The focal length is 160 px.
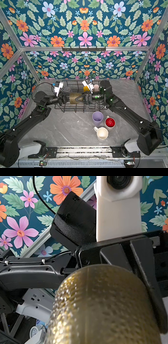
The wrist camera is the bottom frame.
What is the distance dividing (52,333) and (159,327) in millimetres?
64

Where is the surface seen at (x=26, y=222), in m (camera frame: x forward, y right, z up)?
(0.693, -0.228, 0.140)

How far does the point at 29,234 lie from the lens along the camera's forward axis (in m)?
0.713

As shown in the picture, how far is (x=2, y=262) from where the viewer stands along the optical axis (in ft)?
1.264

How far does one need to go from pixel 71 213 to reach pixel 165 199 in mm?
505

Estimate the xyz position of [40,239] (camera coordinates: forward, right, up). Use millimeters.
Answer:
(689, -171, 79)

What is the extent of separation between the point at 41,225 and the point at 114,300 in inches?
25.73

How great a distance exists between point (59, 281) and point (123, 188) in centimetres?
22.1

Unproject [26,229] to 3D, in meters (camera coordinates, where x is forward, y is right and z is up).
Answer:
(0.705, -0.231, 0.118)

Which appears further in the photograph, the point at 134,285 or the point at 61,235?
the point at 61,235

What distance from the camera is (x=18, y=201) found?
657 millimetres

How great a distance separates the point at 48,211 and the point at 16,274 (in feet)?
1.213

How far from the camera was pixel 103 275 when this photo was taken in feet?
0.310

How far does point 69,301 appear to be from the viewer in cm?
8.5

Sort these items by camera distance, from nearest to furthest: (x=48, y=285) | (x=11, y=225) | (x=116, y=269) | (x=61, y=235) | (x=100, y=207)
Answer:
1. (x=116, y=269)
2. (x=100, y=207)
3. (x=61, y=235)
4. (x=48, y=285)
5. (x=11, y=225)

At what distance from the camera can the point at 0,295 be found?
1.274ft

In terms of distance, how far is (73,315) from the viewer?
7.7 centimetres

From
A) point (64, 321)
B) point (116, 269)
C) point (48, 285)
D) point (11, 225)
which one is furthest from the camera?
point (11, 225)

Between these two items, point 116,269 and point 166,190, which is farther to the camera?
point 166,190

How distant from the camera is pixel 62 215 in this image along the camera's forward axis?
0.759 ft

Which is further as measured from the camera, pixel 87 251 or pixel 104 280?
pixel 87 251

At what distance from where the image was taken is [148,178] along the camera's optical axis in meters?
0.562

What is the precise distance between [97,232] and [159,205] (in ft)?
1.754
